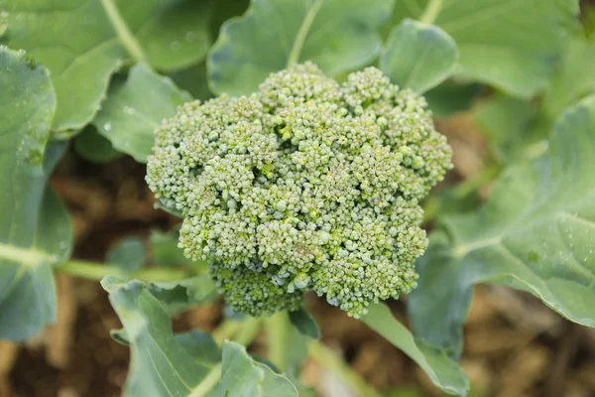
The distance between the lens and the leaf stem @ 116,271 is 44 centimetres.
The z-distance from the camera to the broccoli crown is 34 centimetres.
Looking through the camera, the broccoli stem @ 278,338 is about 43 centimetres away.
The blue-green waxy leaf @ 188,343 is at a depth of 37 centimetres.
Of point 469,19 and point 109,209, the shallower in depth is point 469,19.
